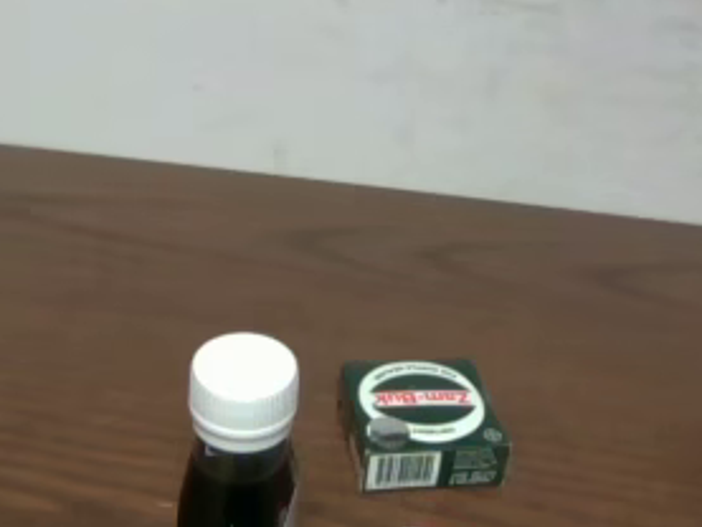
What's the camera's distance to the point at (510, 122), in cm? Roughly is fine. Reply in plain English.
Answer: Seen from the camera, the point at (510, 122) lies at a depth of 58 cm.
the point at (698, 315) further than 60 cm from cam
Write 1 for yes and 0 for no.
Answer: 0
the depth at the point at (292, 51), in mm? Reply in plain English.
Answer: The point at (292, 51) has a depth from the camera of 573 mm.
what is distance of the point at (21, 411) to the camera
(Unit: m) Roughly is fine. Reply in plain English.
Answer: Seen from the camera, the point at (21, 411) lies at a depth of 0.37 m.
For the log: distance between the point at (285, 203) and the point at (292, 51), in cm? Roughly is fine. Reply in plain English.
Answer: The straight-line distance between the point at (285, 203) and the point at (292, 51) is 10 cm.
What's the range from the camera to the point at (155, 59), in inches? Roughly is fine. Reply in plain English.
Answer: From the lens, the point at (155, 59) is about 23 in away.
